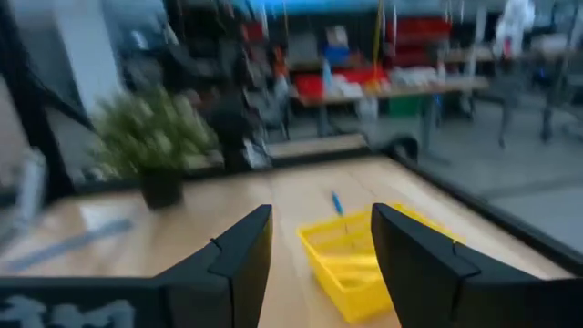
Measured at the fingertips, my distance to the yellow basket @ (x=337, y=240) is 28 centimetres.
To be in line with the plant, the fingertips should slide 23 centimetres to the left.
